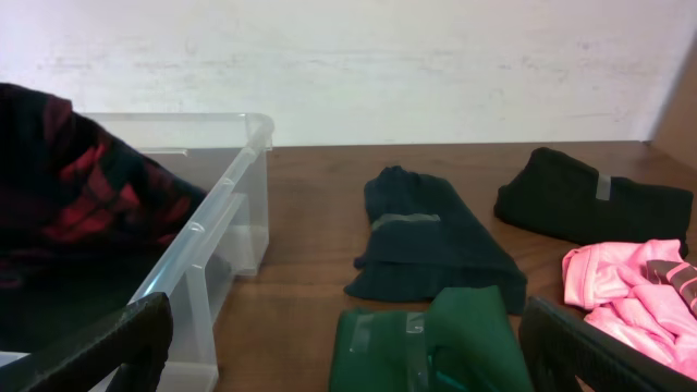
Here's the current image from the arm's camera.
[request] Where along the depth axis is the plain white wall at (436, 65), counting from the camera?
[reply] roughly 21.9in
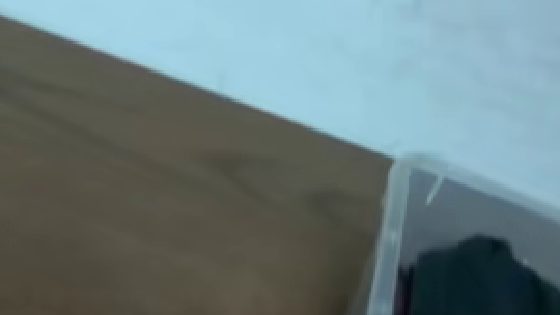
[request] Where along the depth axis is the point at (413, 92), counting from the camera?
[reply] roughly 23.9in
